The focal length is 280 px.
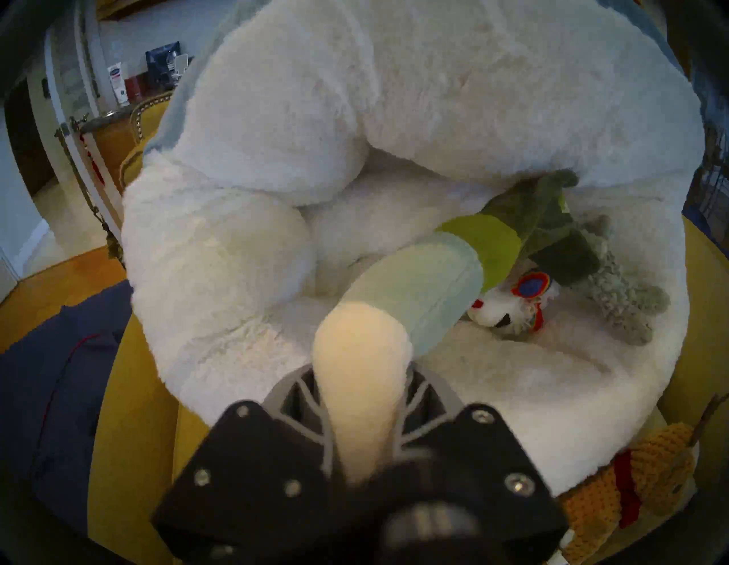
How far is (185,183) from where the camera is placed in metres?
0.15

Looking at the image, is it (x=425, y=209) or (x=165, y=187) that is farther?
(x=425, y=209)

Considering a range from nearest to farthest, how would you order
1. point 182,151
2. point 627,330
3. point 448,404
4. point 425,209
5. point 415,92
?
point 448,404, point 415,92, point 182,151, point 627,330, point 425,209

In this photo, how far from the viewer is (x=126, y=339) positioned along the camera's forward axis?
0.40 m

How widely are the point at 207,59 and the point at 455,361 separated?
22.0 centimetres

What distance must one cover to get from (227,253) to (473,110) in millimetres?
155

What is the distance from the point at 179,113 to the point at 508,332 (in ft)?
0.91

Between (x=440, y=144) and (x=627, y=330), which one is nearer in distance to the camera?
(x=440, y=144)

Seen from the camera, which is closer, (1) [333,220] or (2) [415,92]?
(2) [415,92]

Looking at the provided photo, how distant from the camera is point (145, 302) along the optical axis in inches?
5.62

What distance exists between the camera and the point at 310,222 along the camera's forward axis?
0.28 meters

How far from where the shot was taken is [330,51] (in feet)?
0.32

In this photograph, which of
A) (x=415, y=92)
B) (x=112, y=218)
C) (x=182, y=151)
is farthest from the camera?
(x=112, y=218)

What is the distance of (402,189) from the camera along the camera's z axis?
288 mm

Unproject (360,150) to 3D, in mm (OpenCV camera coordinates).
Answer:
(-2, -87, 176)

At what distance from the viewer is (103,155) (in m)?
0.91

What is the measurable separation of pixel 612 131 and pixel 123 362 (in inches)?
24.10

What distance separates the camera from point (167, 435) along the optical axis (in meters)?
0.30

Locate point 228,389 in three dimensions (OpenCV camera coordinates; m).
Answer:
(-0.074, 0.058, 0.144)

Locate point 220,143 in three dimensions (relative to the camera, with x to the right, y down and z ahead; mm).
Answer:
(-77, -75, 138)

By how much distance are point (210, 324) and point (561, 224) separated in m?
0.23

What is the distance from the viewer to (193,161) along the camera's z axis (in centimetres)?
14.8

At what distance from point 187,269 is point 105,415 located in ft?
1.18
